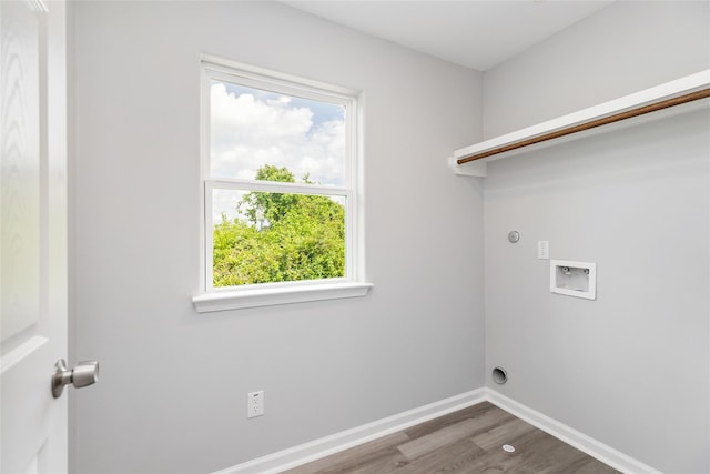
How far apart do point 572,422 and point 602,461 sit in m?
0.22

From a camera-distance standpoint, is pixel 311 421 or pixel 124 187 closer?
pixel 124 187

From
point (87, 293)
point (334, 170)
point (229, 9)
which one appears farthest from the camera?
point (334, 170)

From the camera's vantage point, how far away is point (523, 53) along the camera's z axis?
7.51 ft

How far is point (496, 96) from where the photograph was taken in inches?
97.7

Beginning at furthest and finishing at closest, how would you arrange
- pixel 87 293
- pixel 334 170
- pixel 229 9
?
pixel 334 170 → pixel 229 9 → pixel 87 293

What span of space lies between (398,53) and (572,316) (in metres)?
1.98

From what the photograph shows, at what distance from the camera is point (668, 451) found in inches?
64.1

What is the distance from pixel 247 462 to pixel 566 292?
2.05m

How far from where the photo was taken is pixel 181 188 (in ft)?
5.14

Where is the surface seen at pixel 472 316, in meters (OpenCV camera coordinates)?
(0.88, 0.60, 2.49)

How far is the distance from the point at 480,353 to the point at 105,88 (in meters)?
2.77

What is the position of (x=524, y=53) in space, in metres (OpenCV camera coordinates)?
(1.16, -1.26, 2.28)

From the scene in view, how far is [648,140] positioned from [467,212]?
1.07 meters

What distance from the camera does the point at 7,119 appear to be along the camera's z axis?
19.1 inches

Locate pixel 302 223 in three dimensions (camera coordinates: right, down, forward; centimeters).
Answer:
(-31, -8, 196)

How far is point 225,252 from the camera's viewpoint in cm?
174

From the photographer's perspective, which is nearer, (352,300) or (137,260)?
(137,260)

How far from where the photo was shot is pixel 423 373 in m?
2.27

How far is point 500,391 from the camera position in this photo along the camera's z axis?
2447 mm

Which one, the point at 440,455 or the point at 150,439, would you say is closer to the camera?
the point at 150,439

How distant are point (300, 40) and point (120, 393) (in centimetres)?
195

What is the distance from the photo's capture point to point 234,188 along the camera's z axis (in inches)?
68.9
